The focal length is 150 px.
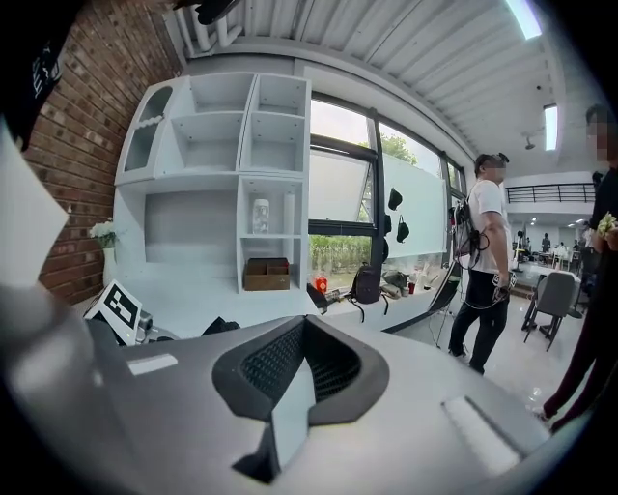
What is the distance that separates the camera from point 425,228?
1.741m

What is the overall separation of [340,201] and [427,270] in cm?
152.3

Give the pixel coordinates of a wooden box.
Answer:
(266, 274)

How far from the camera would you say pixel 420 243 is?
5.684 feet

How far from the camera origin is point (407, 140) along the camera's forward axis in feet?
5.072

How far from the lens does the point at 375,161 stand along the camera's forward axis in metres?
1.357

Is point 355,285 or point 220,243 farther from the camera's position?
point 355,285

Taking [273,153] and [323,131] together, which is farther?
[323,131]

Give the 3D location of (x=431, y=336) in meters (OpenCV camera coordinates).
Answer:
(1.338, 0.989, 1.149)

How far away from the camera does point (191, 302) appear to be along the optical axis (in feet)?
1.537

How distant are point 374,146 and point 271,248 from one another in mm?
1531

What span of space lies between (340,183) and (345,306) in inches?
46.31

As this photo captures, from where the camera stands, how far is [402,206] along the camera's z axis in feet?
5.168

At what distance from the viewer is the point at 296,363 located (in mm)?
95

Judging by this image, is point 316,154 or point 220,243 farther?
point 316,154

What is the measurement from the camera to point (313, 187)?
1305 mm

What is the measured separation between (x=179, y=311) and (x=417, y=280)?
6.663 feet

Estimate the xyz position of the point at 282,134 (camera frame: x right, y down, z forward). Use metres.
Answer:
(-0.143, -0.618, 0.687)
